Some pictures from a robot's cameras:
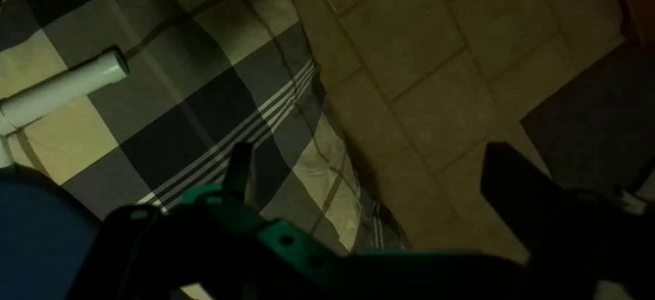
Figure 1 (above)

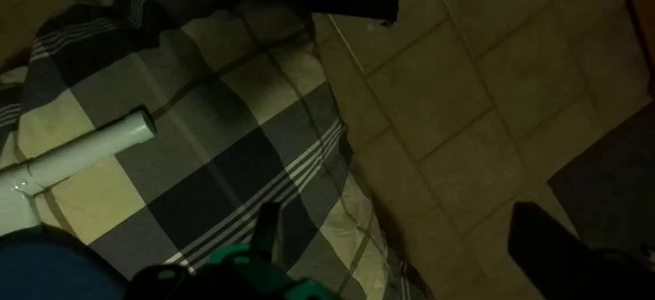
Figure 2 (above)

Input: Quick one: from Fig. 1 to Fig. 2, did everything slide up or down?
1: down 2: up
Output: 1
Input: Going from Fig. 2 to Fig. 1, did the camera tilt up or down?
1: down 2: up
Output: 1
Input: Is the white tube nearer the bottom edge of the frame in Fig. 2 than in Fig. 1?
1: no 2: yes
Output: 2
